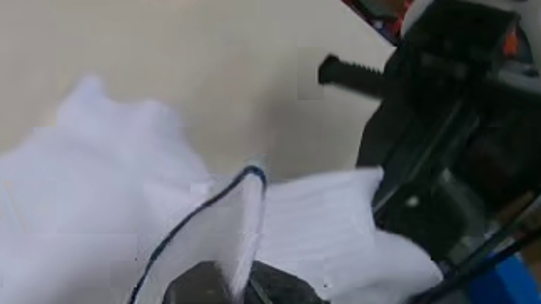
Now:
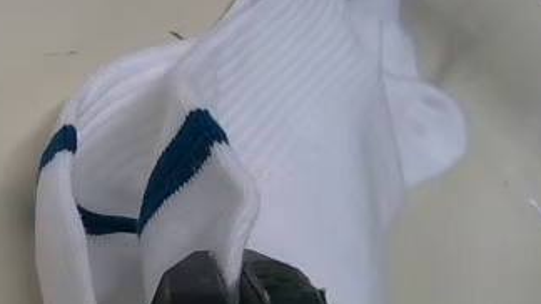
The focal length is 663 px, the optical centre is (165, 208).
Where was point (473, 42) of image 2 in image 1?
[266, 60]
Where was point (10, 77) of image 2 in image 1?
out of view
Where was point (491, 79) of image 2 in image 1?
[282, 95]
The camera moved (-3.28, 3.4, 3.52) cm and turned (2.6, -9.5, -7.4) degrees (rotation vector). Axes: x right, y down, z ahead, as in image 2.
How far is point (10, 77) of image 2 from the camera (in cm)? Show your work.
Match in image 1: out of view, so can't triangulate
Estimated depth ~ 16.8 cm
